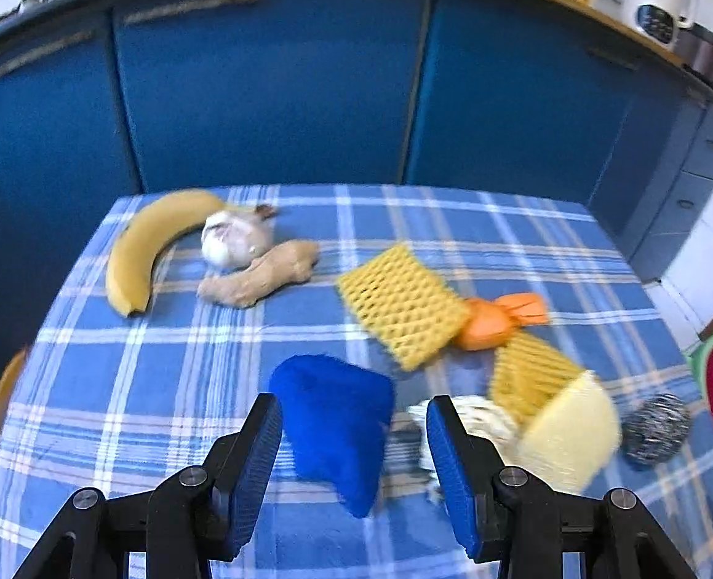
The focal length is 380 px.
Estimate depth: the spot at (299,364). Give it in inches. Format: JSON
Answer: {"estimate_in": 7.9}
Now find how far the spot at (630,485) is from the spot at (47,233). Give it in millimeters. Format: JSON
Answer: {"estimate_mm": 712}
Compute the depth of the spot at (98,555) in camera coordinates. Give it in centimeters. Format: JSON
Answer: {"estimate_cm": 4.7}
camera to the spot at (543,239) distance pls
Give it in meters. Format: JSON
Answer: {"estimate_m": 0.344}
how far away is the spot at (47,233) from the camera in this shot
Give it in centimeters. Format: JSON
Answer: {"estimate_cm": 41.9}
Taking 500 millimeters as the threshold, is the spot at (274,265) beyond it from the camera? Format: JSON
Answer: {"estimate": false}
